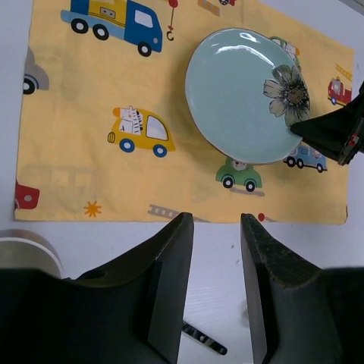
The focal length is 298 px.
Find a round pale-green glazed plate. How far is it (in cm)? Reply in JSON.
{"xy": [228, 91], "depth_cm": 42.5}
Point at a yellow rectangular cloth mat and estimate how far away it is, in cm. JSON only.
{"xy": [80, 174], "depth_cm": 34.7}
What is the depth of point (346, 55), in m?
0.614
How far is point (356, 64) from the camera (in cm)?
63.3
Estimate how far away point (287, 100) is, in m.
0.453
